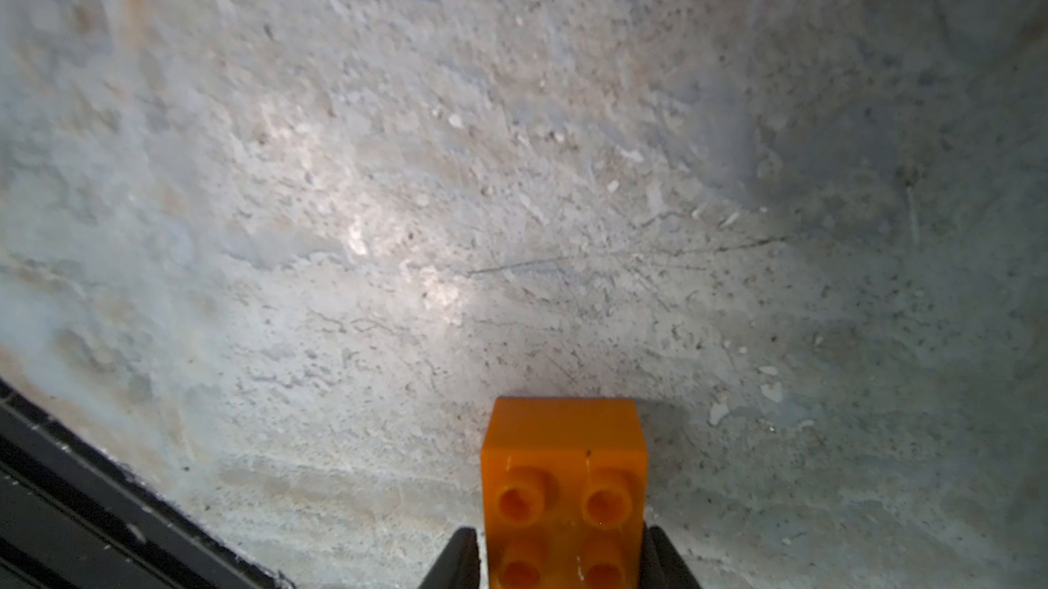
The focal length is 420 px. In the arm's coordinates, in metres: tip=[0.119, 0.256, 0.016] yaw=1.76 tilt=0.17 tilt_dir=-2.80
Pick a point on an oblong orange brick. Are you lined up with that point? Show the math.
Oblong orange brick: pixel (563, 459)
Going straight down, the gripper lands at: (548, 552)
Offset right in the image ≈ 0.003 m
Offset up in the image ≈ 0.028 m
Image right, in the arm's axes = (cos(yaw), sin(yaw)) = (cos(1.76), sin(1.76)) = (-0.188, 0.982)
Image up, in the arm's axes = (-sin(yaw), cos(yaw)) = (-0.982, -0.188)
Move = offset right * image right + offset up * image up = 0.003 * (-0.188, 0.982) + 0.028 * (-0.982, -0.188) = (-0.028, -0.002) m
Target = tip + move = (0.119, 0.256) + (-0.028, -0.002) = (0.091, 0.254) m
Distance to move = sqrt((-0.028)^2 + (-0.002)^2) = 0.028 m
Lined up (within 0.02 m)? 0.028 >= 0.02, so no
